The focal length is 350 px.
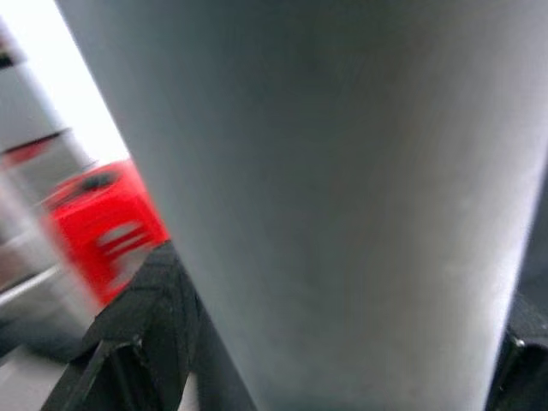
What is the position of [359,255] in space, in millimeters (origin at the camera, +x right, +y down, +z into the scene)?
(11, 7, 45)

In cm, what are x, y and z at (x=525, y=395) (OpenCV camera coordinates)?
(4.4, 3.5, 6.1)

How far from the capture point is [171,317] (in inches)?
2.69

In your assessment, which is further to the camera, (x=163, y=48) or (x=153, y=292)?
(x=153, y=292)

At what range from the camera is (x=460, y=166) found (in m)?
0.040

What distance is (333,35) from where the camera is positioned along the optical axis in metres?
0.034

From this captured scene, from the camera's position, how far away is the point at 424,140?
38 millimetres

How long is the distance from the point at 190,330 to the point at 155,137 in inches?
1.99

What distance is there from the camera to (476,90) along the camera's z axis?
1.45 inches

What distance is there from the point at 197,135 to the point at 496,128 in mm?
34

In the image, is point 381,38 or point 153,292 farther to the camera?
point 153,292

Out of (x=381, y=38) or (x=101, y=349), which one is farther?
(x=101, y=349)

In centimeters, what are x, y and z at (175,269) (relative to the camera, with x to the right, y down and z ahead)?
(-2.0, 1.4, 7.1)

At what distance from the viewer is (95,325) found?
0.200 feet

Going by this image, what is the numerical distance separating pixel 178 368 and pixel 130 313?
0.059 feet

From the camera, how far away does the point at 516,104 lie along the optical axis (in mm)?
38

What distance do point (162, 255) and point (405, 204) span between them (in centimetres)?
5.5

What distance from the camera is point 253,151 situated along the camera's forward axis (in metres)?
0.040

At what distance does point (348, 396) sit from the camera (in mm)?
60

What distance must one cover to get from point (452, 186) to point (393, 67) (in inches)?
0.62
